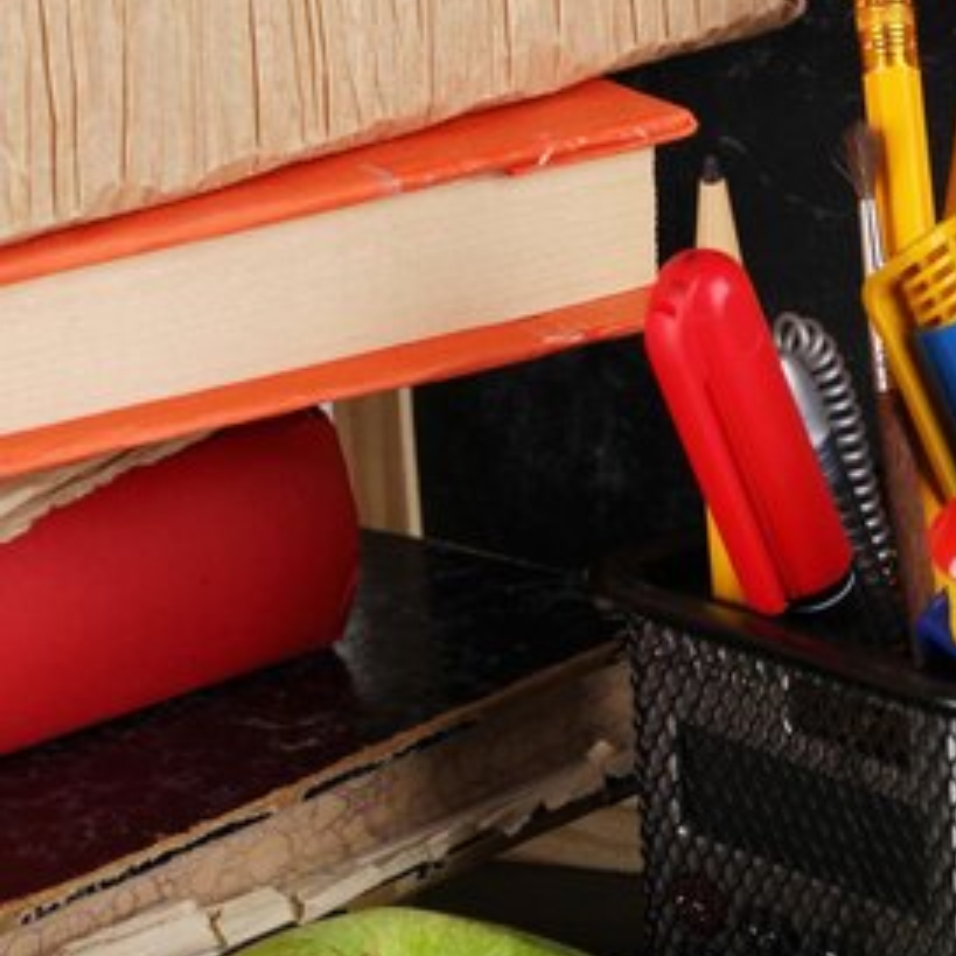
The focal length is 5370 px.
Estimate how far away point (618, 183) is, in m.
0.764
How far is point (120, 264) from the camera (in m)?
0.715
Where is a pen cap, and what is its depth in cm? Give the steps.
Position in the image: (744, 432)
Edges: (677, 253), (807, 600)
Size in the image = sqrt((807 - 677)**2 + (600 - 253)**2) = 371 px
Physical size ~ 4.8 cm
Depth = focal length * physical size / size in the image = 5370 * 4.8 / 371 = 69.5 cm
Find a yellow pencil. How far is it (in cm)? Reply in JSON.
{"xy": [901, 176], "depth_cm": 71.5}
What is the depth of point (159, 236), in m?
0.715
